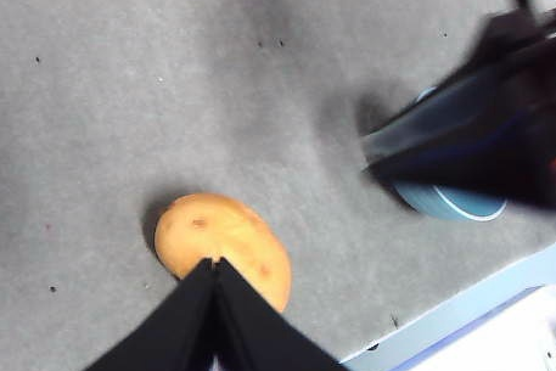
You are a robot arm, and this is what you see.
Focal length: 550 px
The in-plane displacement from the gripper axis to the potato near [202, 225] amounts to 0.8 cm to the left and 7.9 cm down.
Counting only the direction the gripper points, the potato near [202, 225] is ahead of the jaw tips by 19.3 cm.
